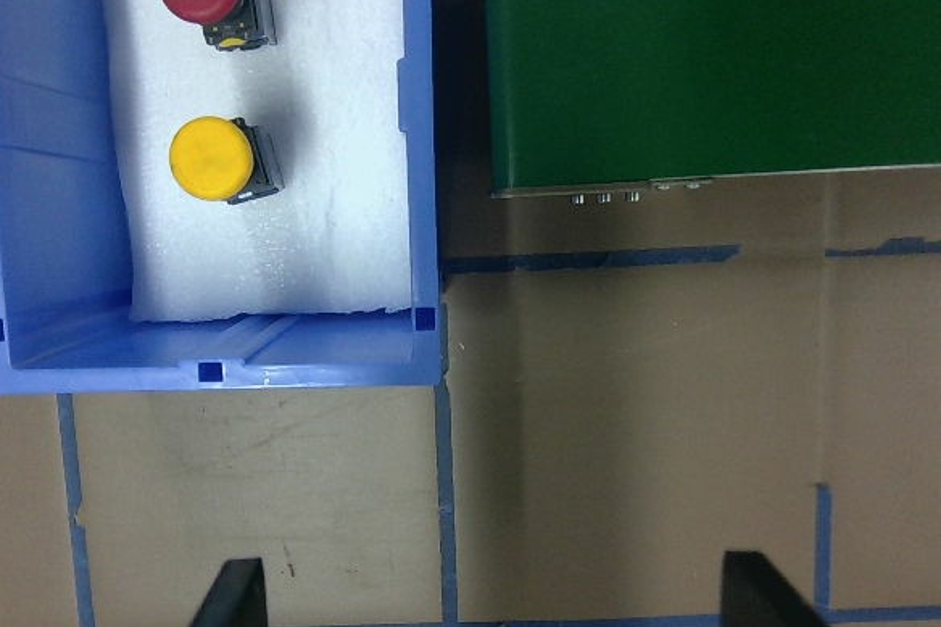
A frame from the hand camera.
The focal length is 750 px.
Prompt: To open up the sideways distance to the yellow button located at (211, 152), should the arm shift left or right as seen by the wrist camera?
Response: right

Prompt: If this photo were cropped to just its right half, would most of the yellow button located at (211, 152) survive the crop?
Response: no

